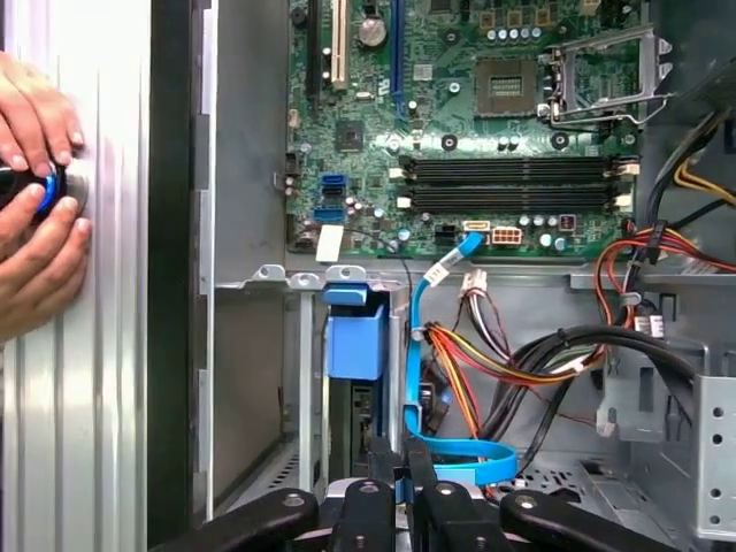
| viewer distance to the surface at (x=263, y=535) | 0.09 m |
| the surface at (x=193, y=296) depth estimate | 0.19 m |
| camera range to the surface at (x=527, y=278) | 0.33 m |
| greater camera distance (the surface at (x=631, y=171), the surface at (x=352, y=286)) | the surface at (x=631, y=171) |
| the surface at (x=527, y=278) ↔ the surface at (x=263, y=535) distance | 0.27 m |
